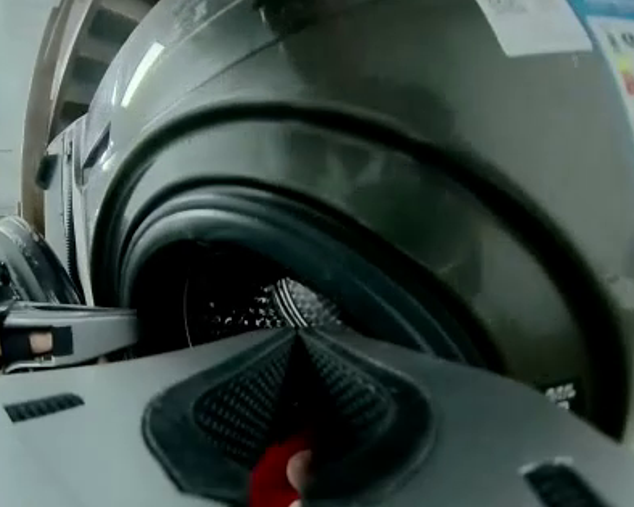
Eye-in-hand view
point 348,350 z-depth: 9.1 centimetres
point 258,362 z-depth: 8.2 centimetres
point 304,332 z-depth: 10.6 centimetres
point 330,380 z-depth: 9.2 centimetres
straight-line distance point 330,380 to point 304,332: 2.3 centimetres
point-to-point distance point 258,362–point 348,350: 3.3 centimetres
